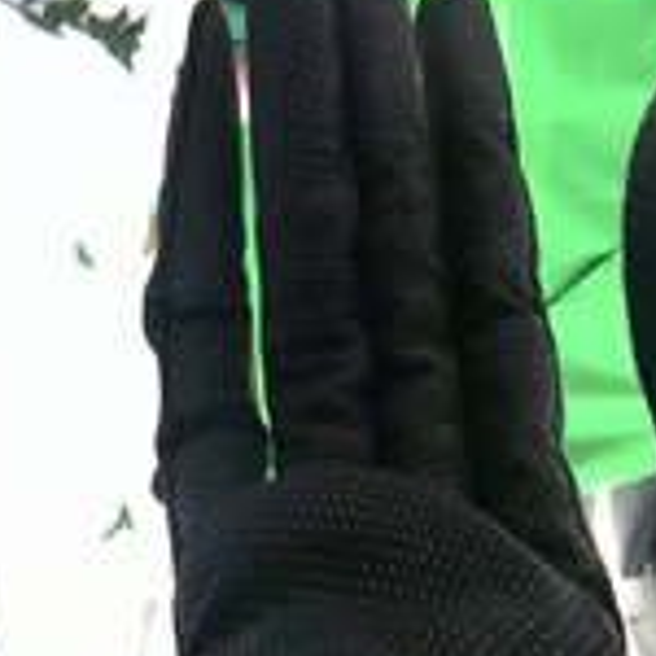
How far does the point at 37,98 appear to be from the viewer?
20.9cm

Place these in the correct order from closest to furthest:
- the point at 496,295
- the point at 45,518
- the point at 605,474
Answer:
the point at 496,295 → the point at 45,518 → the point at 605,474

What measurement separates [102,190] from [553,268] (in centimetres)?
96.0

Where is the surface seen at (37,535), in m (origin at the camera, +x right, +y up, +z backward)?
(-0.112, -0.045, -0.201)

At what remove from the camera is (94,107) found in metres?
0.24

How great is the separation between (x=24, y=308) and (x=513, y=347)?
0.18 meters

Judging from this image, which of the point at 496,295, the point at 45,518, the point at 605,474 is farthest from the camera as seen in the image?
the point at 605,474

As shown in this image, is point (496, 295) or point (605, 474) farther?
point (605, 474)

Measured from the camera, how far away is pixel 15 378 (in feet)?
0.64

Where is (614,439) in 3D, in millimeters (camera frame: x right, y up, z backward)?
(648, -142, -1076)

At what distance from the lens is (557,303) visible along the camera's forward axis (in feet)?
3.37

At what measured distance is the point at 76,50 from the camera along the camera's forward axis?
0.23 metres

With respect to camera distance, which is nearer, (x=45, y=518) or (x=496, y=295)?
(x=496, y=295)

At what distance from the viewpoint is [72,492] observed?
0.724ft

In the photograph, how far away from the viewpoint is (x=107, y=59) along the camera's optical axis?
0.26 meters

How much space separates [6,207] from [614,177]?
1.06 meters

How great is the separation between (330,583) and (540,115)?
39.90 inches

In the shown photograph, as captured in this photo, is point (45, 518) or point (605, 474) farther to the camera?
point (605, 474)

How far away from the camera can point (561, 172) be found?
3.183 ft

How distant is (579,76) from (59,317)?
981mm

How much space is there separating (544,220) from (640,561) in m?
1.32

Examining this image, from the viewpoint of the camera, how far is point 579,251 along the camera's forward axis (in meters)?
1.00

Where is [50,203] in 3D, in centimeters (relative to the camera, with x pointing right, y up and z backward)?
(-11.6, 3.0, -21.4)
